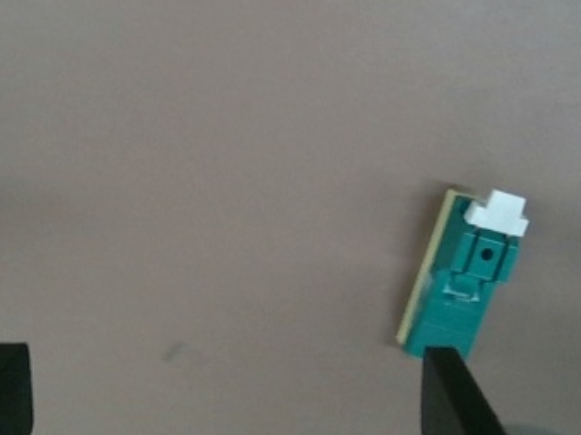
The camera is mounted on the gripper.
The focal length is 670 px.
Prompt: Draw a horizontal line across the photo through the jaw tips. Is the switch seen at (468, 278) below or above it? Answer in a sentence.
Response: In the photo, the switch seen at (468, 278) is above the jaw tips.

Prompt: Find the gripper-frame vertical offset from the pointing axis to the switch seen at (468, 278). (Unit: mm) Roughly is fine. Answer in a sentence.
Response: Move the gripper 66 mm down.

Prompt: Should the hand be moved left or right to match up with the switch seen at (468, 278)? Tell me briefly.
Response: Hmm, right.

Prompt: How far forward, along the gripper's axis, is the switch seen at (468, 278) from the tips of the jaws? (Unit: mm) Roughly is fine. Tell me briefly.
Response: 294 mm more.

